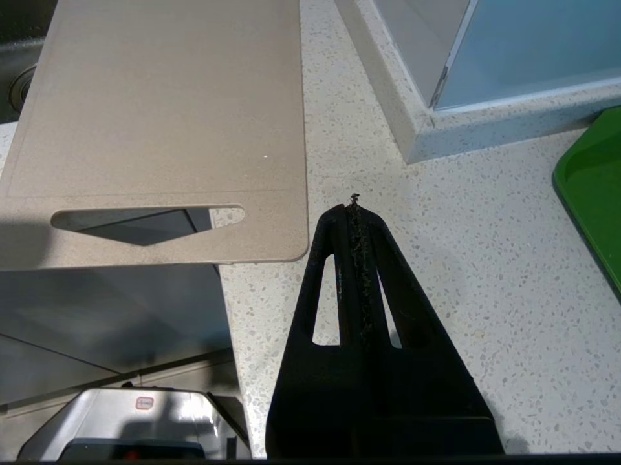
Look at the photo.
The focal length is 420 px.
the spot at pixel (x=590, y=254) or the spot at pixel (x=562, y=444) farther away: the spot at pixel (x=590, y=254)
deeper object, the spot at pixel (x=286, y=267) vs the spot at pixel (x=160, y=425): the spot at pixel (x=160, y=425)
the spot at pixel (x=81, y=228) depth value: 33.8 cm
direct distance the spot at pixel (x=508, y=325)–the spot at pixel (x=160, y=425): 72.3 cm
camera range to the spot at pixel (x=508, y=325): 29.6 cm
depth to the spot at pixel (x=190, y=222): 33.9 cm
